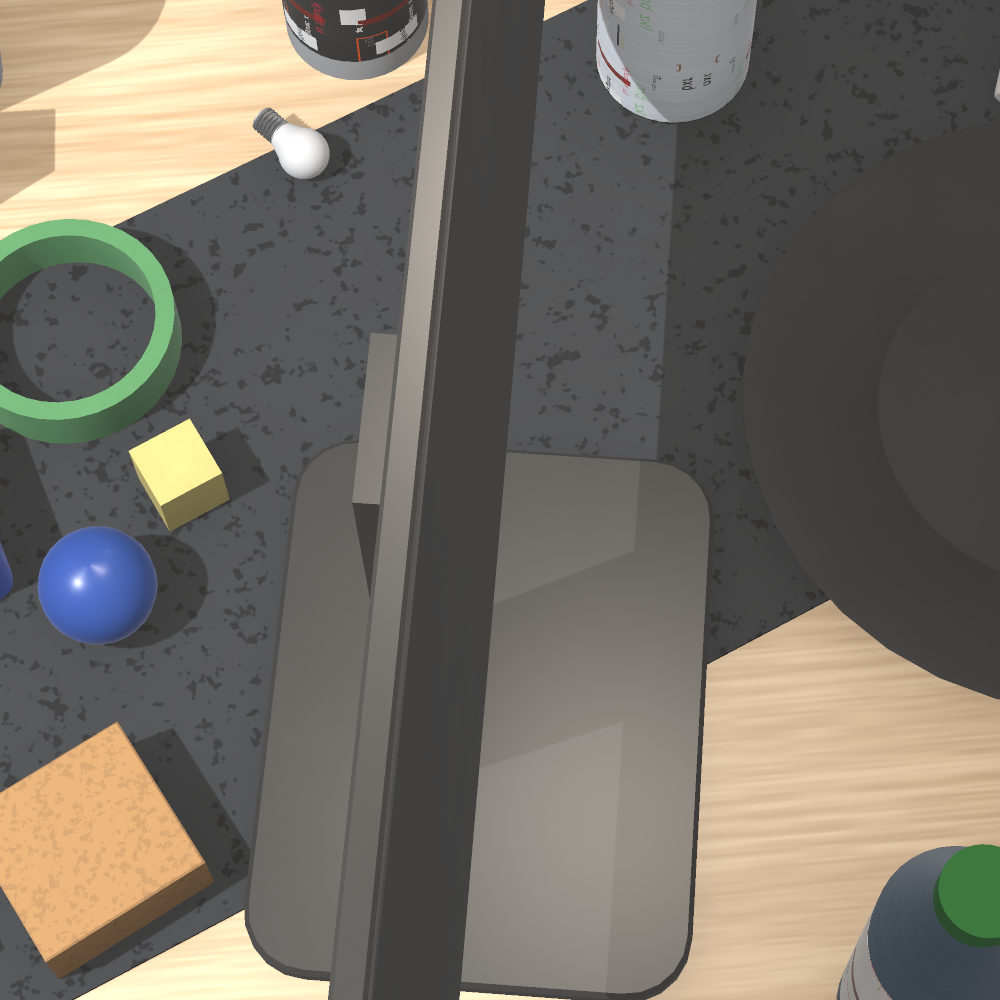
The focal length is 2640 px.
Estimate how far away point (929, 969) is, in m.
0.855
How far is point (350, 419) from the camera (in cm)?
108.7
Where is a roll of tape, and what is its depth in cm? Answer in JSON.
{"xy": [145, 375], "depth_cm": 107.0}
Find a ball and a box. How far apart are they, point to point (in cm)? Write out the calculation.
Ball: at (97, 585), depth ≈ 101.3 cm
Box: at (93, 851), depth ≈ 98.8 cm
Gap in the image plane ≈ 9.9 cm
Depth gap = 101.3 - 98.8 = 2.5 cm
Straight-line distance = √(gap in the image plane² + depth gap²) = √(9.9² + 2.5²) = 10.2 cm
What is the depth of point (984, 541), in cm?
105.7
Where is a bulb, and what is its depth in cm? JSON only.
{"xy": [293, 144], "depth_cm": 111.3}
